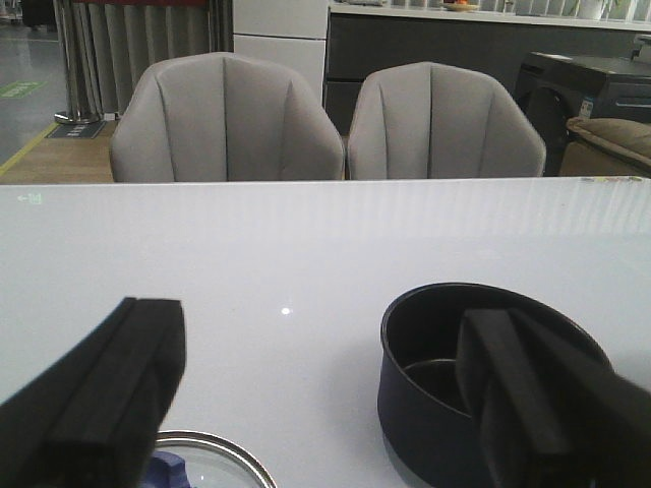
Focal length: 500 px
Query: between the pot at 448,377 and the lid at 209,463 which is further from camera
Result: Between the pot at 448,377 and the lid at 209,463, the one lying at greater depth is the pot.
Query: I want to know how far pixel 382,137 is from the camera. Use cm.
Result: From the viewpoint of this photo, pixel 382,137 is 114.3 centimeters away.
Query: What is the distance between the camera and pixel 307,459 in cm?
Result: From the viewpoint of this photo, pixel 307,459 is 38.6 centimeters away.
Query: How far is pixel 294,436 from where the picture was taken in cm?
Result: Pixel 294,436 appears at a camera distance of 40.3 centimeters.
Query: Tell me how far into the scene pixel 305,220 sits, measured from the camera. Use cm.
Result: The photo places pixel 305,220 at a depth of 76.1 centimeters.
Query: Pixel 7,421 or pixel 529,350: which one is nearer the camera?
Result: The nearer to the camera, of pixel 7,421 and pixel 529,350, is pixel 7,421.
